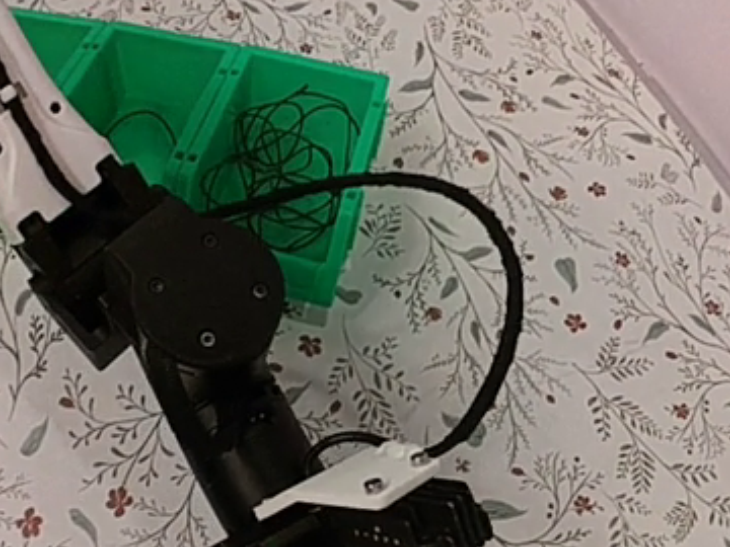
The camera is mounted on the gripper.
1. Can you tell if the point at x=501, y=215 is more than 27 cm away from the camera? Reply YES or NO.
YES
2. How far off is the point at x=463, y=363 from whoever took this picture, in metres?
Around 0.484 m
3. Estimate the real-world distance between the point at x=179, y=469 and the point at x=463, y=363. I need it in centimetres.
Around 20.8 cm
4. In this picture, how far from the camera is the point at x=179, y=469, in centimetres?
Around 42.4 cm
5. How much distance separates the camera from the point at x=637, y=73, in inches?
Around 26.9 in
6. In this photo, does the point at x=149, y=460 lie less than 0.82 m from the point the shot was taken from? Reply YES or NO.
YES
